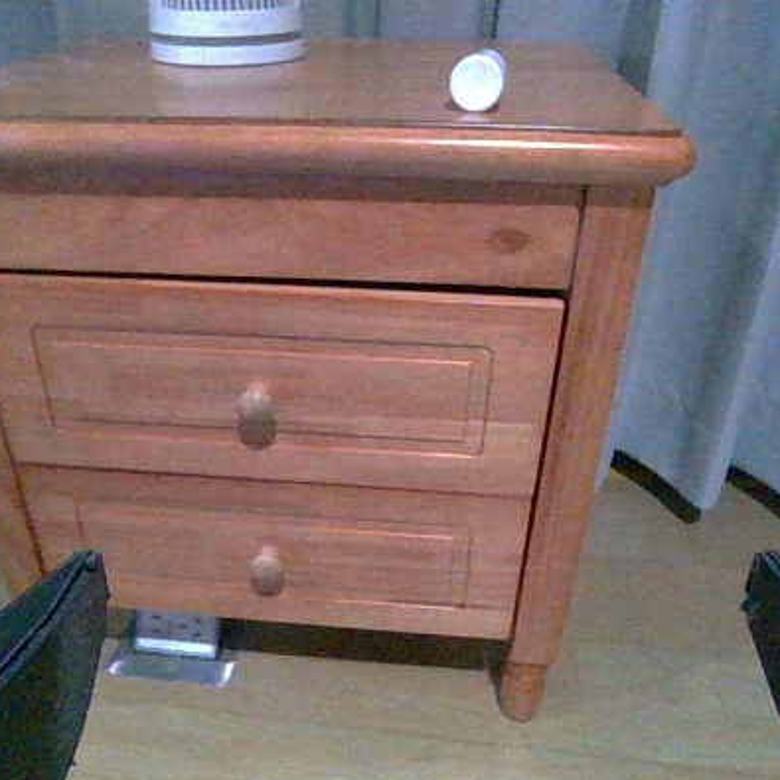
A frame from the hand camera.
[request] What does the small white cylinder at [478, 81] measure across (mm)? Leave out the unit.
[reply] 30
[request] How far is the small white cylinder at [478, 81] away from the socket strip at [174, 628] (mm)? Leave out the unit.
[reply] 530
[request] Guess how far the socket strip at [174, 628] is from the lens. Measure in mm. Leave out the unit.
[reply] 715
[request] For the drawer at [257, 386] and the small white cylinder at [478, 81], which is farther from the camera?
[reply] drawer
